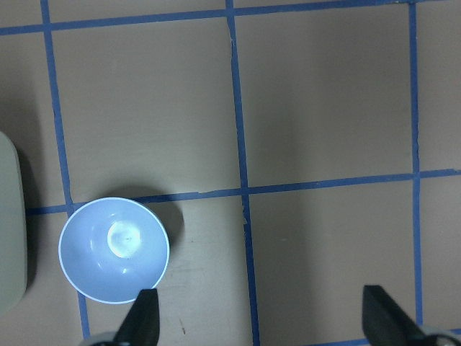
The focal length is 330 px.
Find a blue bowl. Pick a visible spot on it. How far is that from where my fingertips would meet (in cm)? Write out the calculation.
Where the fingertips would meet: pixel (258, 294), depth ≈ 16.0 cm
Blue bowl: pixel (114, 246), depth ≈ 47.0 cm
Ahead = object depth - fingertip depth = 47.0 - 16.0 = 31.0 cm
Right of the fingertips ≈ -17.9 cm
Down from the fingertips ≈ 4.4 cm
Distance = √(ahead² + right² + down²) = √(31.0² + (-17.9)² + 4.4²) = 36.1 cm
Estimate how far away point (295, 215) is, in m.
0.47
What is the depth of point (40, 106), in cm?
45.0
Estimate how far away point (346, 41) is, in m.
0.45
